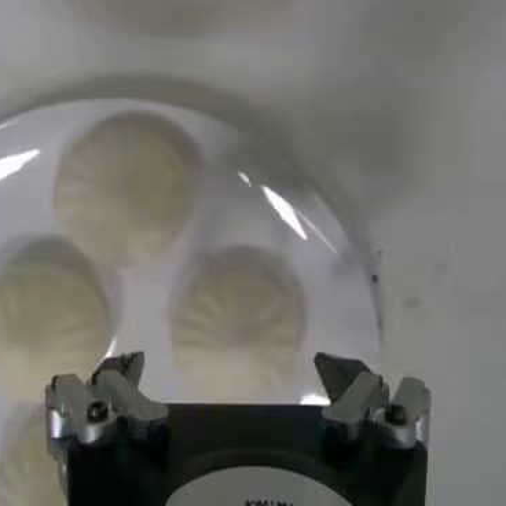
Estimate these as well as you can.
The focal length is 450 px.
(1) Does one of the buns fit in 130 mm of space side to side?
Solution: yes
